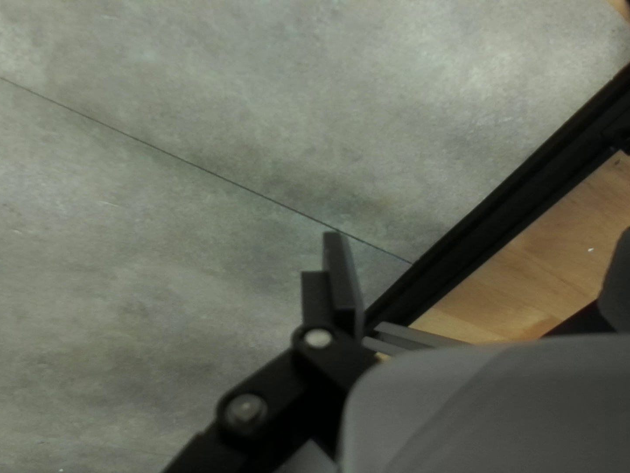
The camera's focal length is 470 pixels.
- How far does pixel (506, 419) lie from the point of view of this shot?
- 6.9cm
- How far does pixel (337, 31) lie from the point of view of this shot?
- 19.9cm
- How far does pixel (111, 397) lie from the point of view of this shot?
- 36.7cm
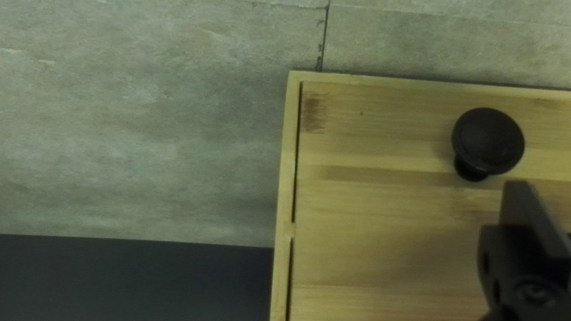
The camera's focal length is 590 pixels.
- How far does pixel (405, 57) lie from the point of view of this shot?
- 27.0cm
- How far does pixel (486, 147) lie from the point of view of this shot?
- 22.0cm
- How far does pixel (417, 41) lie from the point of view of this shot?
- 26.0cm
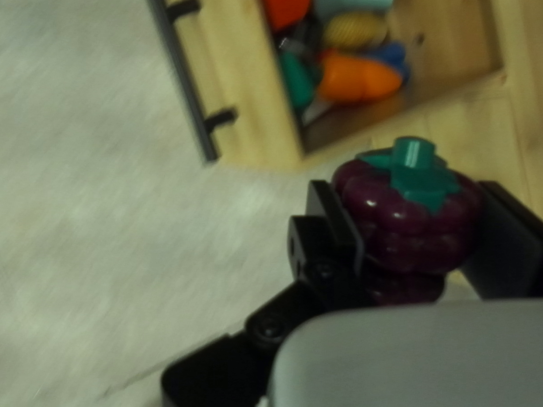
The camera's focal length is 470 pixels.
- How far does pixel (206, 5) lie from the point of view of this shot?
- 30.0cm
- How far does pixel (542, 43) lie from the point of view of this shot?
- 33.4cm
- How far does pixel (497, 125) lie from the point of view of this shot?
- 35.0cm
